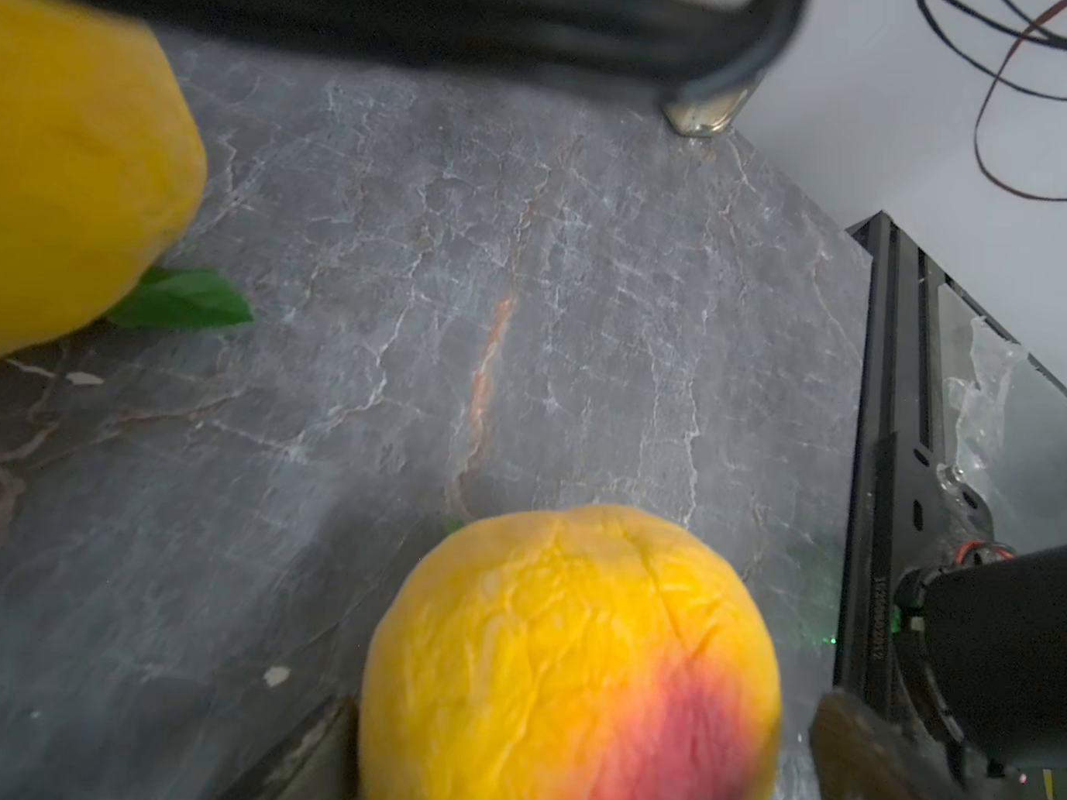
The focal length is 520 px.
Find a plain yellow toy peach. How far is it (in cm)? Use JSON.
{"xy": [571, 732], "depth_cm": 7.3}
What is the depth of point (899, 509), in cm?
22.8
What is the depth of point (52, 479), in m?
0.109
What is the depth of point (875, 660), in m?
0.191
